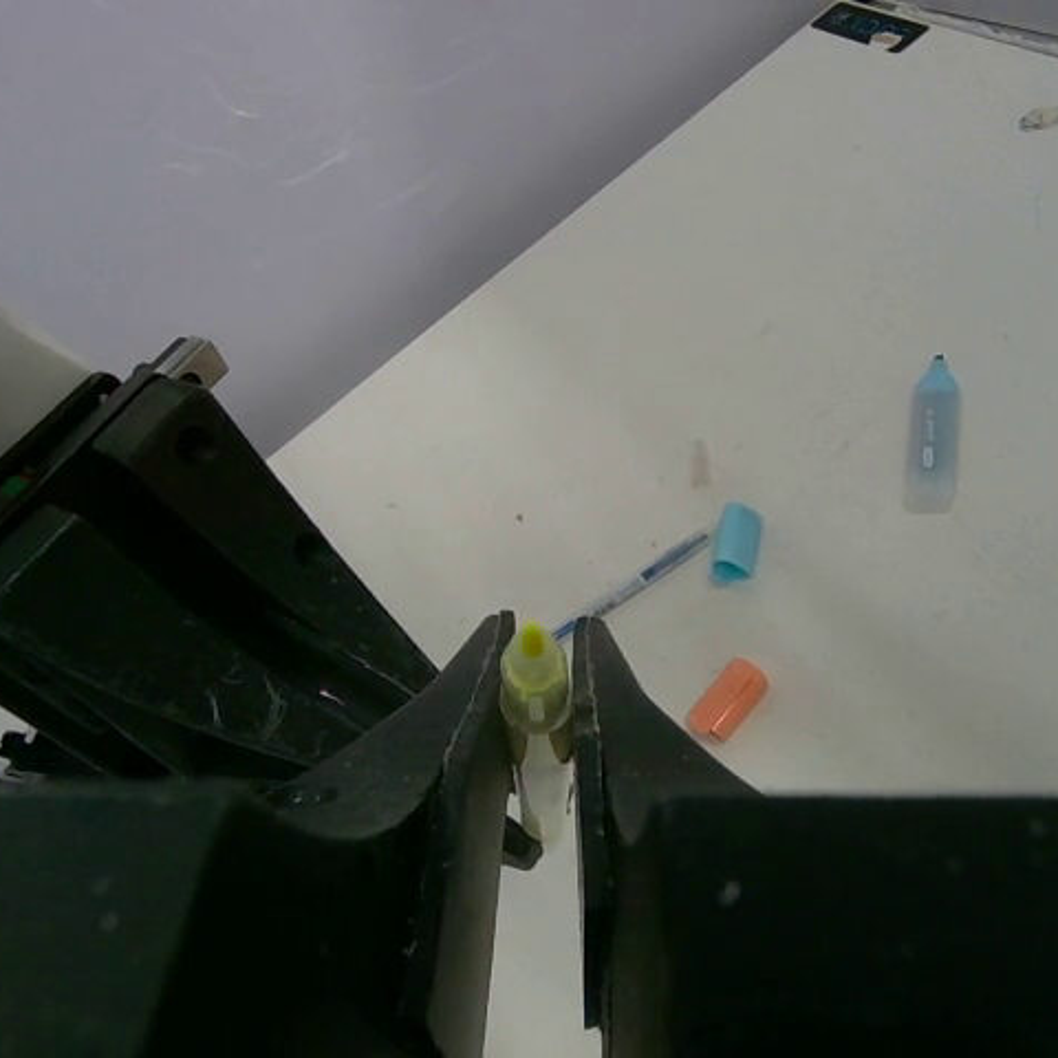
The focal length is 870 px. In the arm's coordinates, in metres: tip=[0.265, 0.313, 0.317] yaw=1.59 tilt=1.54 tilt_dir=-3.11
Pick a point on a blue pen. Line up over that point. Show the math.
Blue pen: pixel (695, 545)
Spot straight below the gripper: (856, 965)
Error right in the image ~ -0.051 m
Error up in the image ~ 0.229 m
Image right, in the arm's axes = (cos(yaw), sin(yaw)) = (cos(1.59), sin(1.59)) = (-0.019, 1.000)
Image up, in the arm's axes = (-sin(yaw), cos(yaw)) = (-1.000, -0.019)
Move = error right * image right + error up * image up = -0.051 * (-0.019, 1.000) + 0.229 * (-1.000, -0.019) = (-0.228, -0.055) m
Goal = tip + move = (0.265, 0.313) + (-0.228, -0.055) = (0.037, 0.258) m
Distance to move = sqrt((-0.228)**2 + (-0.055)**2) = 0.235 m
Lined up already (within 0.02 m)? 0.235 >= 0.02, so no
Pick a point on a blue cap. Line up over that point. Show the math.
Blue cap: pixel (739, 534)
Spot straight below the gripper: (856, 965)
Error right in the image ~ -0.021 m
Error up in the image ~ 0.218 m
Image right, in the arm's axes = (cos(yaw), sin(yaw)) = (cos(1.59), sin(1.59)) = (-0.019, 1.000)
Image up, in the arm's axes = (-sin(yaw), cos(yaw)) = (-1.000, -0.019)
Move = error right * image right + error up * image up = -0.021 * (-0.019, 1.000) + 0.218 * (-1.000, -0.019) = (-0.218, -0.025) m
Goal = tip + move = (0.265, 0.313) + (-0.218, -0.025) = (0.047, 0.288) m
Distance to move = sqrt((-0.218)**2 + (-0.025)**2) = 0.219 m
Lined up already (within 0.02 m)? 0.219 >= 0.02, so no
